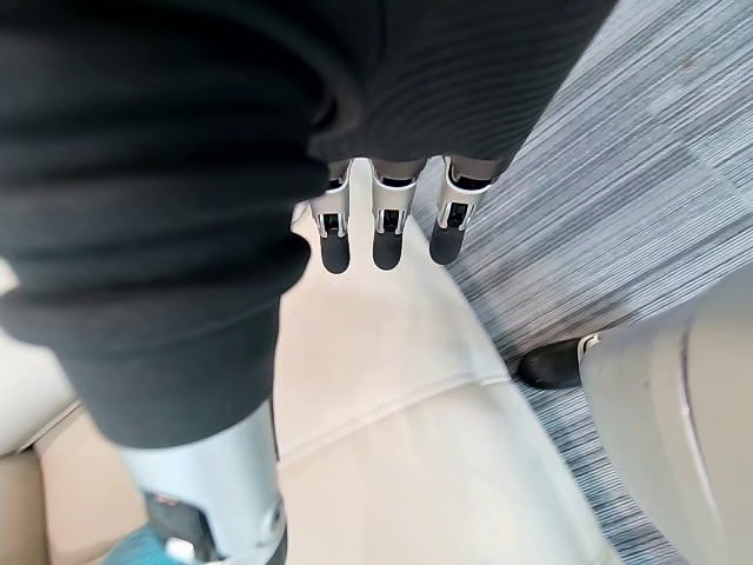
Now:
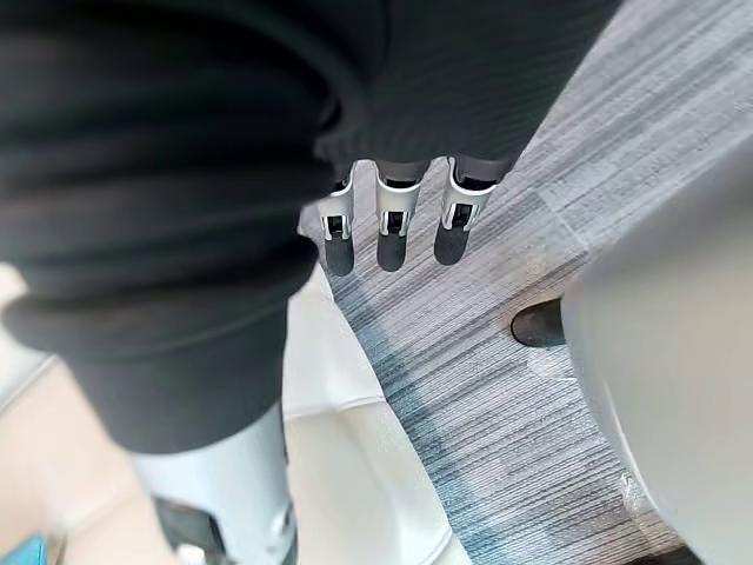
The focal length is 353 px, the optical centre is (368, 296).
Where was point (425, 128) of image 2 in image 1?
on the gripper
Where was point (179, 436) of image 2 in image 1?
on the gripper
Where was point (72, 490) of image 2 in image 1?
hidden
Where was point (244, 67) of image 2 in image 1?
on the gripper
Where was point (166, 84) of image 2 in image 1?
on the gripper
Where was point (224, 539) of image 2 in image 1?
on the gripper
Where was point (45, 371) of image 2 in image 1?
hidden
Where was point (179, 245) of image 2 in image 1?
on the gripper
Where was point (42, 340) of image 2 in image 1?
on the gripper
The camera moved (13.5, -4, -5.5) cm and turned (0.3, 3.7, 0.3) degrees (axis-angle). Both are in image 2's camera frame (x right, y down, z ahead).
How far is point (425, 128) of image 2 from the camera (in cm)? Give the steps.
Match in image 1: it moves with the camera, so can't triangulate
Depth by eye ~ 7.2 cm
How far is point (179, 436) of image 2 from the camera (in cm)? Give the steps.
Match in image 1: it moves with the camera, so can't triangulate
Depth by eye ~ 5.5 cm
